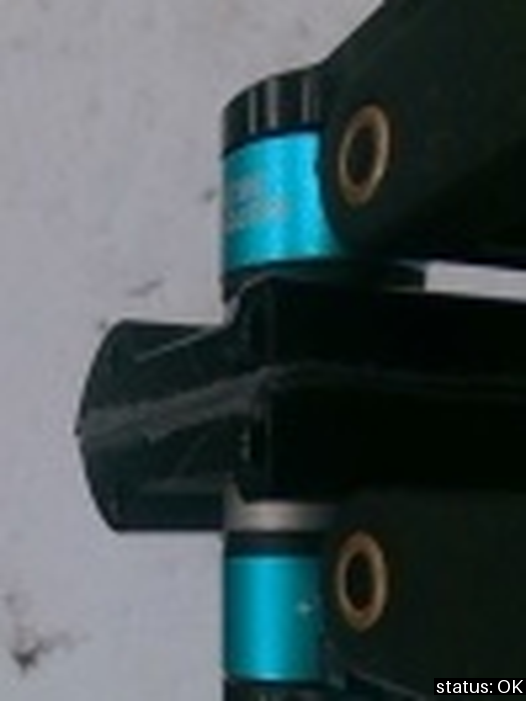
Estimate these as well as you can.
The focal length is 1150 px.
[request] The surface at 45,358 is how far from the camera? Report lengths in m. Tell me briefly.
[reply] About 0.183 metres from the camera.
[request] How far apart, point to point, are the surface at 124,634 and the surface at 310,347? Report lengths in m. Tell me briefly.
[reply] Around 0.091 metres, point to point.
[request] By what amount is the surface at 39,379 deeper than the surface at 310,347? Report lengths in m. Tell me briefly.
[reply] About 0.097 metres.
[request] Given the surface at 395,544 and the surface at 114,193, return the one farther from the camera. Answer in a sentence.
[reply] The surface at 114,193 lies farther out.
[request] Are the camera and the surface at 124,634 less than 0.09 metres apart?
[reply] No.
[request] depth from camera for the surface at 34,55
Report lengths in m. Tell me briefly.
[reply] About 0.199 metres from the camera.
